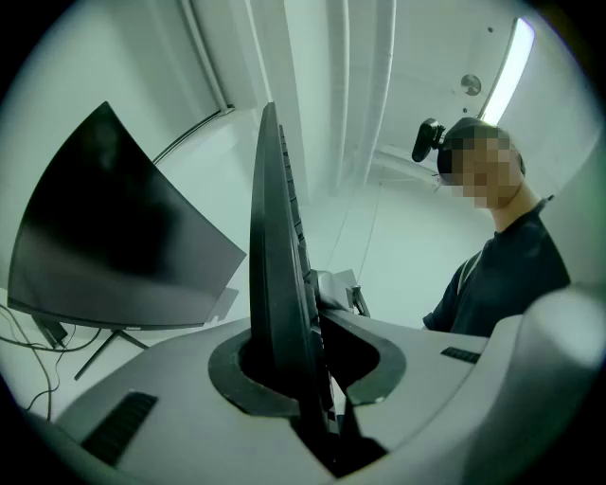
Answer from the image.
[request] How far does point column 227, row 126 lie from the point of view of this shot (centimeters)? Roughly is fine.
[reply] about 48 cm
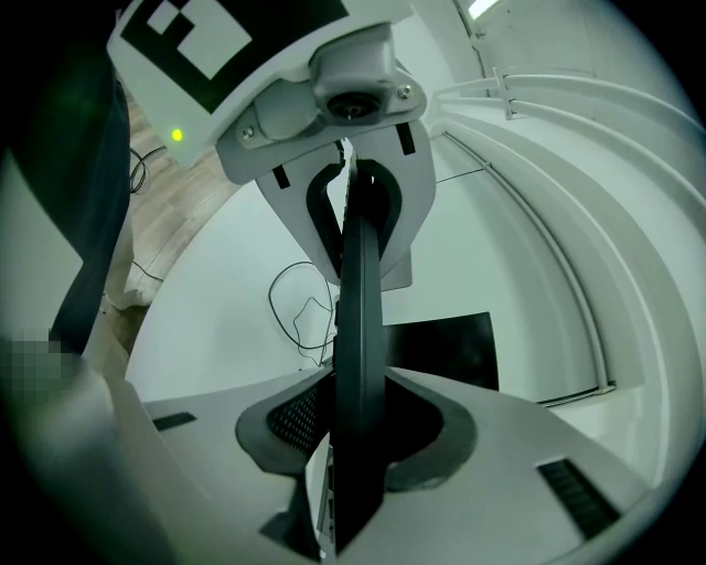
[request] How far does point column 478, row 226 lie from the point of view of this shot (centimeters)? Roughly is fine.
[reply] about 87 cm
